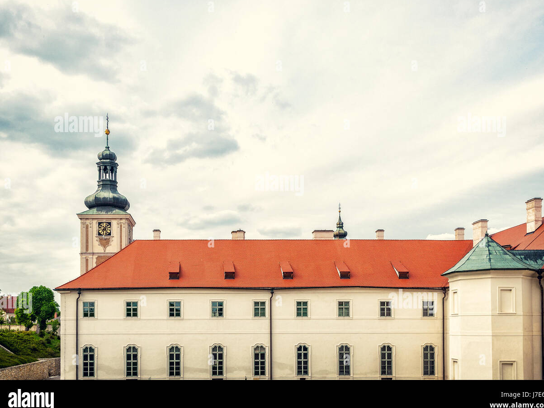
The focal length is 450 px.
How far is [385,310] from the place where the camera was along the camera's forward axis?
29.1 m

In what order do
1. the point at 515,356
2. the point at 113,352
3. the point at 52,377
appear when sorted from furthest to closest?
the point at 52,377, the point at 113,352, the point at 515,356

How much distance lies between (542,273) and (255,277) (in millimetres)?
16467

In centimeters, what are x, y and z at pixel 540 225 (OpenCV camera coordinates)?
(1642, 129, 2741)

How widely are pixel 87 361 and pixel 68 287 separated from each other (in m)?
4.80

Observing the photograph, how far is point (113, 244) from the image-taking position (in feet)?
152

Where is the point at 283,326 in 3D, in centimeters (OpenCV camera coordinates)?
(75, 781, 2880)

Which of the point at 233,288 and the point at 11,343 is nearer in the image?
the point at 233,288

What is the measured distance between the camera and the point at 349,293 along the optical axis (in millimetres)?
29139

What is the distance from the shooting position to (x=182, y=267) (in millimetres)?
30326

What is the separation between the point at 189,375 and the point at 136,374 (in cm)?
331

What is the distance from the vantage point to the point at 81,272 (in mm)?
45838

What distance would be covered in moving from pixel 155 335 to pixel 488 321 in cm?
1935

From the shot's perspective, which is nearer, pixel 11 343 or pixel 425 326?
pixel 425 326

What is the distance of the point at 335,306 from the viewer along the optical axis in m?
29.0

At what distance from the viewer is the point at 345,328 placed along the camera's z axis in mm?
28763

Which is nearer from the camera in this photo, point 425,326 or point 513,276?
point 513,276

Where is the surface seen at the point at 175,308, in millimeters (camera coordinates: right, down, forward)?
(-6134, 6678, 28900)

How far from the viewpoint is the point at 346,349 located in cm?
2856

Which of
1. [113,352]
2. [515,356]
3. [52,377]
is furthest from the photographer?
[52,377]

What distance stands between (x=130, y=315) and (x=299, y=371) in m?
11.2

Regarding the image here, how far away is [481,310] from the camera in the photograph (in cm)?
2315

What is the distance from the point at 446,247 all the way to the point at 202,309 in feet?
58.6
